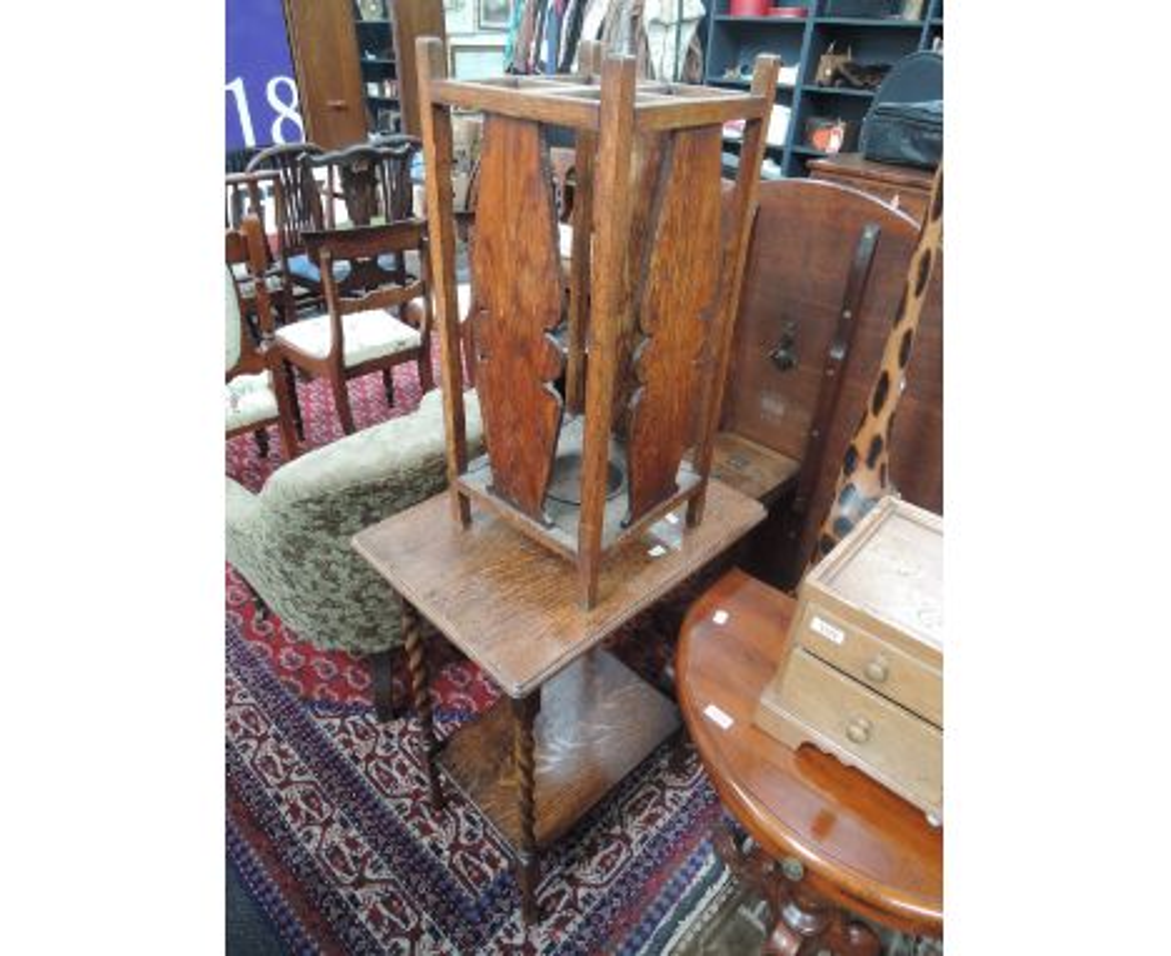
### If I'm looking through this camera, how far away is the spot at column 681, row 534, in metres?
1.342 metres

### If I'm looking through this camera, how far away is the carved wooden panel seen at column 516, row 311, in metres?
1.050 metres

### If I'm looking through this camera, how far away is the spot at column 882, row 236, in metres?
1.552 metres

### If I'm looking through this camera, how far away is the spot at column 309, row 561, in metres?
1.554 metres

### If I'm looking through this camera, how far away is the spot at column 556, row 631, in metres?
1.141 metres

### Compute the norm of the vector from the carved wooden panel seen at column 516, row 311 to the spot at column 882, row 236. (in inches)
33.7 inches

